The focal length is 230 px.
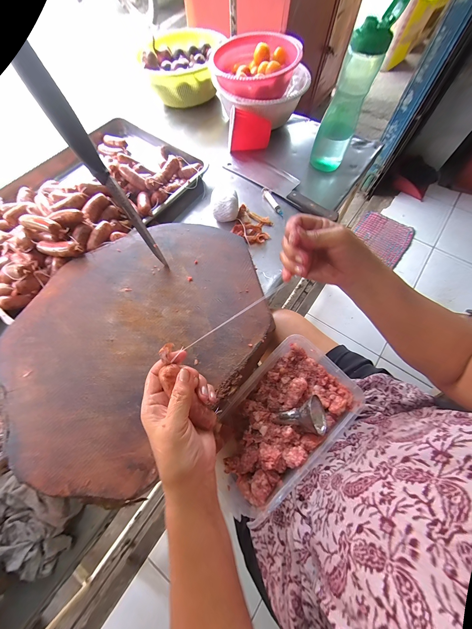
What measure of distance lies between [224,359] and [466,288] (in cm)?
161.4

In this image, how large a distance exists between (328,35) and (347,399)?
2.124 m

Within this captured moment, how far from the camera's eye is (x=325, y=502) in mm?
253

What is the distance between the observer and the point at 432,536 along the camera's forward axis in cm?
16.3

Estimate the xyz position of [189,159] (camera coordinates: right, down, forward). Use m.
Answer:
(-0.126, -0.418, 0.610)

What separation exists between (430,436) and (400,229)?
1566 mm

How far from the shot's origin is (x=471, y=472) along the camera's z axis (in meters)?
0.184

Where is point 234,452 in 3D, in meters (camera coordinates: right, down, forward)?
(-0.002, 0.235, 0.386)

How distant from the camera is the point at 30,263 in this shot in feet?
1.409

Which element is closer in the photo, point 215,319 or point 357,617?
point 357,617

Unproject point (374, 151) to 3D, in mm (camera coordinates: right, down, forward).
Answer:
(411, -484, 669)

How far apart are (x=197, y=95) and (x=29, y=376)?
88.2cm

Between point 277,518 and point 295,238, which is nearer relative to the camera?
point 295,238

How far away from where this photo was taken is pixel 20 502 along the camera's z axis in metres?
0.332

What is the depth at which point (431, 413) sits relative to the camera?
309mm

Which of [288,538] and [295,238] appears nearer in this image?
[295,238]

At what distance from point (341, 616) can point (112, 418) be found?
0.310m

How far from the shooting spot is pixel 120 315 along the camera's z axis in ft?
1.239

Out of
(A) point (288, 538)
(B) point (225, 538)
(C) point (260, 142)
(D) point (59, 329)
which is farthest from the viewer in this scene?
(C) point (260, 142)

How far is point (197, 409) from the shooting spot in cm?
25.2

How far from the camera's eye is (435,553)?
6.17 inches

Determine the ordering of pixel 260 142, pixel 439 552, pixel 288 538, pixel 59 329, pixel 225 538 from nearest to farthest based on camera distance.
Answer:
pixel 439 552, pixel 225 538, pixel 288 538, pixel 59 329, pixel 260 142

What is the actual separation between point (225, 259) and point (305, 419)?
0.296 meters
